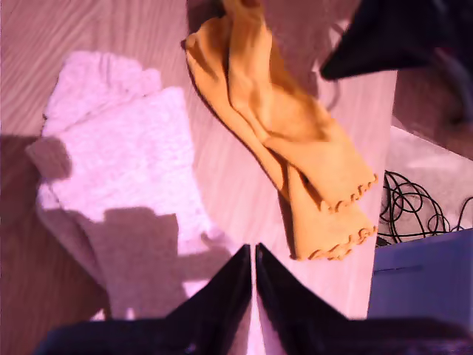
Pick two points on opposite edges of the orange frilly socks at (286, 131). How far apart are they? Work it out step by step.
True size ≈ 22.7 cm
Endpoints: (221, 17), (352, 247)
Apparent size = √((352 − 221)² + (247 − 17)²) = 265 px
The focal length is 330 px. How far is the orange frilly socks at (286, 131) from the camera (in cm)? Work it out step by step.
Depth = focal length × true size ÷ apparent size = 330 × 22.7 ÷ 265 = 28.3 cm
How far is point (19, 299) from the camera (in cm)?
20.5
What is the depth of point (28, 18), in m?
0.246
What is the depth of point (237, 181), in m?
0.273
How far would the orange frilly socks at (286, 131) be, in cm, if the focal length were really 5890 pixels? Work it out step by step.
Depth = focal length × true size ÷ apparent size = 5890 × 22.7 ÷ 265 = 504.5 cm
